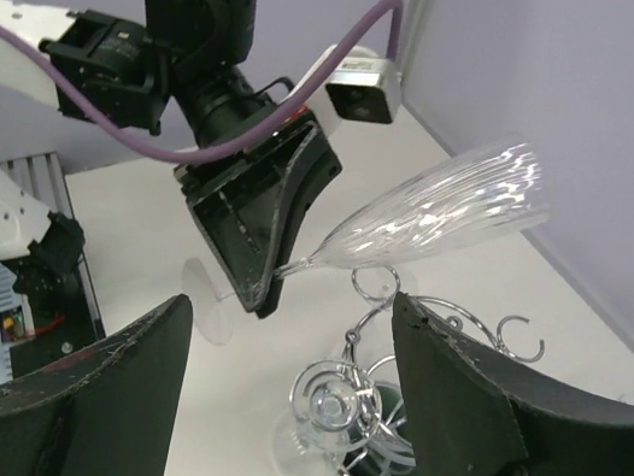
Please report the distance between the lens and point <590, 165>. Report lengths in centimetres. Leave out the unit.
74.2

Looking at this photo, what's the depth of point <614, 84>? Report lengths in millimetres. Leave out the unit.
678

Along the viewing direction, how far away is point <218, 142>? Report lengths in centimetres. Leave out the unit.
29.8

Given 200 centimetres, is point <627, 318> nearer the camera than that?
Yes.

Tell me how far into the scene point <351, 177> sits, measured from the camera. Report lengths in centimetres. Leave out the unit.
88.6

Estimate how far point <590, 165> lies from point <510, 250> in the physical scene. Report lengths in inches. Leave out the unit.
7.1

